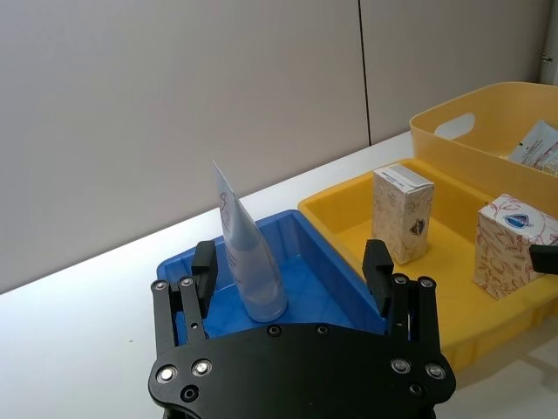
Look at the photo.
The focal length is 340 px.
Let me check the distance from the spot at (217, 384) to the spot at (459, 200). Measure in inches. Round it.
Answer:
About 14 in apart.
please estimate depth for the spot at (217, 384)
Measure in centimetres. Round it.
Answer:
Maybe 10 cm.
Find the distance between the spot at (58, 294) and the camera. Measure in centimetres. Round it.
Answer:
Its depth is about 43 cm.
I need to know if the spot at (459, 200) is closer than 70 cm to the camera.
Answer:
Yes
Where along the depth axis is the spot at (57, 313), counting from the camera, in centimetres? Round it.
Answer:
About 41 cm.
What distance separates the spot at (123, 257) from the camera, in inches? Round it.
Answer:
About 19 in.
